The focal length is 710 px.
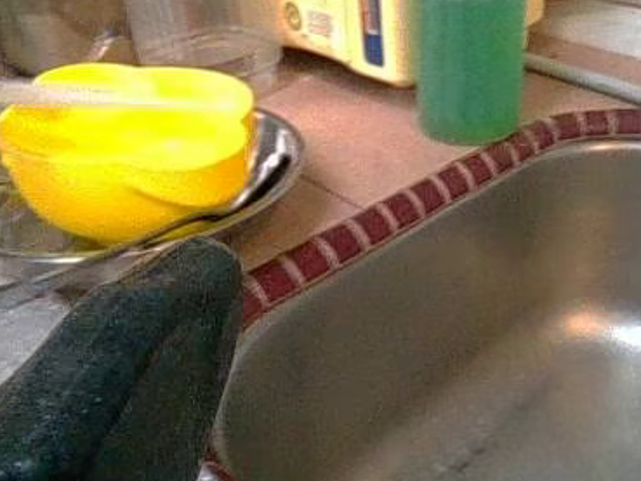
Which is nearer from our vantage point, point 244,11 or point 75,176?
point 75,176

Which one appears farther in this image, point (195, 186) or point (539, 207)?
point (539, 207)

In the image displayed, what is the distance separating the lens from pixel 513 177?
0.386 meters

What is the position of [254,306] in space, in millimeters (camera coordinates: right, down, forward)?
(-27, 28, 302)

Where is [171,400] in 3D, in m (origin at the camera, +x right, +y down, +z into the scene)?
(-0.016, 0.017, 0.076)

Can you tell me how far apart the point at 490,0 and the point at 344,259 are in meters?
0.149

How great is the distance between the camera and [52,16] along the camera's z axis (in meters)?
0.460

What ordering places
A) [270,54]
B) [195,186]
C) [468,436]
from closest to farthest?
1. [195,186]
2. [468,436]
3. [270,54]

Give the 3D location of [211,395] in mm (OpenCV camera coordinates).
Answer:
(-13, 19, 88)

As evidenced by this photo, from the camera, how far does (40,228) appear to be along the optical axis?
0.322m

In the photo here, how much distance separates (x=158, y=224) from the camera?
11.48 inches

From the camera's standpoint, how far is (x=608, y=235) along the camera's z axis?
416mm

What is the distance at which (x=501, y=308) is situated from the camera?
1.385 feet

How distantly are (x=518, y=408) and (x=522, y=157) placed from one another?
15.7 cm

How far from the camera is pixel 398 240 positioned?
1.128 ft

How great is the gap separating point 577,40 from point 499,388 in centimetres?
26.3

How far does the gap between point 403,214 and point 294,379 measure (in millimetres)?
96

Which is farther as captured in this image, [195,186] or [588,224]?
[588,224]

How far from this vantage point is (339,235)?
330mm

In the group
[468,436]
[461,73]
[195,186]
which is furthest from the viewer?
[468,436]

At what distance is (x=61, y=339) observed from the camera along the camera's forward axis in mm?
73

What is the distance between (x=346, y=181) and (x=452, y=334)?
111 mm
